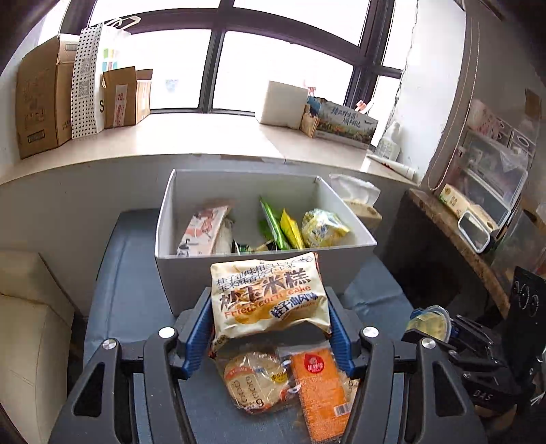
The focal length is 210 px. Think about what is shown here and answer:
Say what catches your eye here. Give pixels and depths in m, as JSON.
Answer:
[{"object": "orange packet", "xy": [317, 386], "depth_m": 0.195}, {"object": "white box", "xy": [191, 273], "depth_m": 0.208}, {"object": "fried corn cake packet", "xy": [268, 297], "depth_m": 0.102}, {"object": "round bun pack", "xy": [256, 379], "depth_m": 0.201}]

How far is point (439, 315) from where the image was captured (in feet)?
0.445

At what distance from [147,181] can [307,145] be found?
0.458 meters

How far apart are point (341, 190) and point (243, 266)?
37.8cm

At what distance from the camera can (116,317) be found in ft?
0.740

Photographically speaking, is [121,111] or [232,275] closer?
[232,275]

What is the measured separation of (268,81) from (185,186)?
0.550 m

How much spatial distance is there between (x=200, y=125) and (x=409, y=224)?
34.69 inches

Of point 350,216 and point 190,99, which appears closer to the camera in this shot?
point 350,216

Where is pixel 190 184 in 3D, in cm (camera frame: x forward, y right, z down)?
(35.0, -14.1, -9.4)

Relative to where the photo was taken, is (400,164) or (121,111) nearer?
(121,111)

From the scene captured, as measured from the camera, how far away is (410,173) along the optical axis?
612 mm

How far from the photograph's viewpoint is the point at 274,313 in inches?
3.83

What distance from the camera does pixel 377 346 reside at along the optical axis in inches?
2.66

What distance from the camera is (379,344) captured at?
2.70 inches

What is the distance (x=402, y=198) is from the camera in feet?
2.060

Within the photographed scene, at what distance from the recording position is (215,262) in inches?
8.08

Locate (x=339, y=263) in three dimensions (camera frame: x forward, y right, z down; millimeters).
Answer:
(274, 95, 36)
